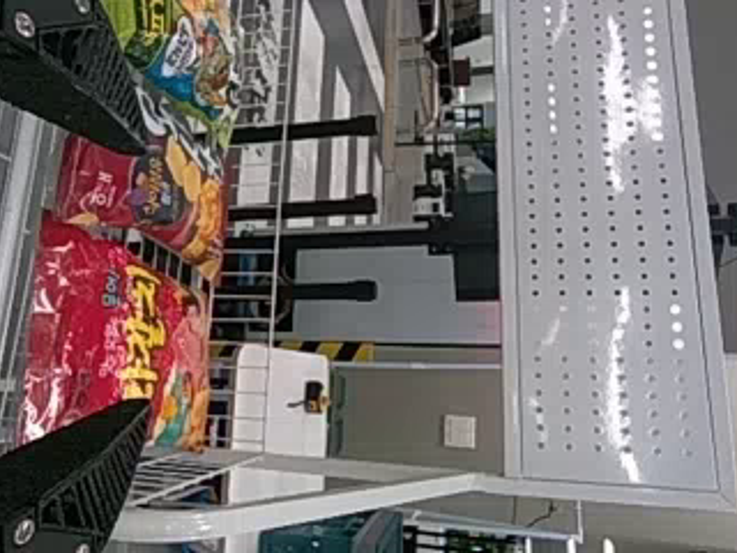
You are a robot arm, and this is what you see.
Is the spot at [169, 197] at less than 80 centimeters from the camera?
Yes.

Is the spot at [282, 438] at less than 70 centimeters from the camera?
No.

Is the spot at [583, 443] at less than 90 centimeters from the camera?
Yes.

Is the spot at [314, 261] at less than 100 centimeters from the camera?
No.

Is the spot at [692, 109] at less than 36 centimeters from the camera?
No.

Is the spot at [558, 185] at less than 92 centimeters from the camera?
Yes.

